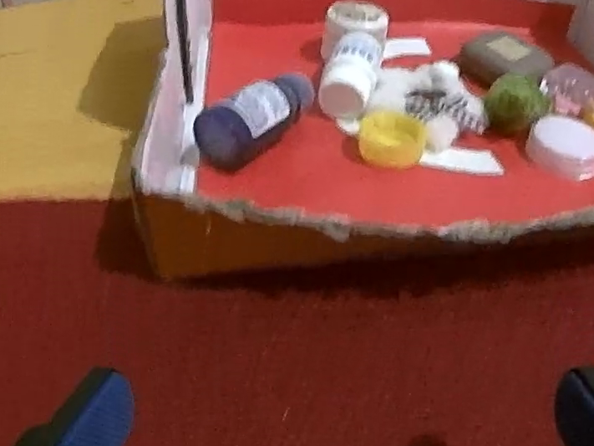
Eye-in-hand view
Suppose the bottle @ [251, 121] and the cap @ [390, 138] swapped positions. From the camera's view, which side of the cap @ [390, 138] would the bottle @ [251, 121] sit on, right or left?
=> right
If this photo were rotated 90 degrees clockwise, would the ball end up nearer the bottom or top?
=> bottom
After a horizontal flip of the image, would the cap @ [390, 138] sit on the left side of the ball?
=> no
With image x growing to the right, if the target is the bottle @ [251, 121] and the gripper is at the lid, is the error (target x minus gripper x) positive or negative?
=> negative
